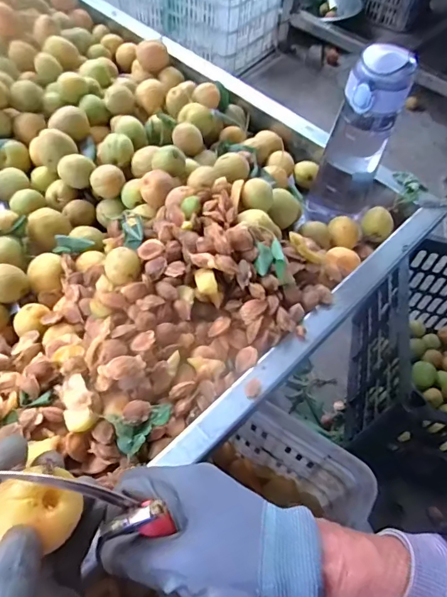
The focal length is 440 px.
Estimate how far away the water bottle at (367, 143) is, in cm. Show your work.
Edge pixels: (393, 44), (325, 222)
Actual span ≈ 21.3 cm
Span in the image = √((393 − 325)² + (222 − 44)²) = 191 px
Distance = focal length × actual span / span in the image = 440 × 21.3 / 191 = 49.1 cm
